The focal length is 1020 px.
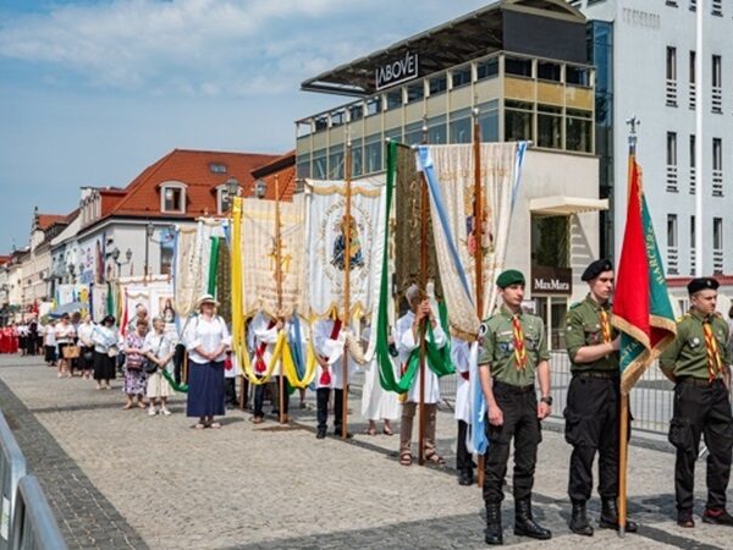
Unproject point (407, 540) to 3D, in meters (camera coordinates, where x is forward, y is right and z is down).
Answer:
(7.34, 0.29, 1.91)

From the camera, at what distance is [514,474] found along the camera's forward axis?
7577 mm

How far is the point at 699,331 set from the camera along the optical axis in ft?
26.3

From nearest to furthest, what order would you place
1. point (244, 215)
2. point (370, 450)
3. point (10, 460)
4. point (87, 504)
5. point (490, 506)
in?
point (10, 460)
point (490, 506)
point (87, 504)
point (370, 450)
point (244, 215)

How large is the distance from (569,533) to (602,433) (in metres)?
0.79

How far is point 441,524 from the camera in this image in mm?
7927

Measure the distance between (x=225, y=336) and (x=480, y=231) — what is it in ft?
20.2

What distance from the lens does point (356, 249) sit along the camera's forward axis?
13.3 m

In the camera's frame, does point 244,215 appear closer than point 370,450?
No

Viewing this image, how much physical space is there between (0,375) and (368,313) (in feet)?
61.9

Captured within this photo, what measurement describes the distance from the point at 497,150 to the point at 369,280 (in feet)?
11.3

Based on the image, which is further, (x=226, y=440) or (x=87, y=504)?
(x=226, y=440)

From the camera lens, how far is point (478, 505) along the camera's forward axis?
8.73 meters

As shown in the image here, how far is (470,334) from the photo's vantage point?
973 cm

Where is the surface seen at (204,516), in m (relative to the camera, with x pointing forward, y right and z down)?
(8.29, -1.32, 1.96)

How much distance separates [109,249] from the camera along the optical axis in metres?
66.1

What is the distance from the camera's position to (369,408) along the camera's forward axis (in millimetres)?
13266

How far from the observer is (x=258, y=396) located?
15465mm

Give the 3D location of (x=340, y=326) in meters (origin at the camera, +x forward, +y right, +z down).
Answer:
(13.73, -0.35, 0.70)

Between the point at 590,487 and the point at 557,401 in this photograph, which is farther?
the point at 557,401

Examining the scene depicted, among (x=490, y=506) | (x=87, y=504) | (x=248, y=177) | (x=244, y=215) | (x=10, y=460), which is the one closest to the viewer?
(x=10, y=460)

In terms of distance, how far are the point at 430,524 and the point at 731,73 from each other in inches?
1613

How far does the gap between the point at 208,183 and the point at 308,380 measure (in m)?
59.9
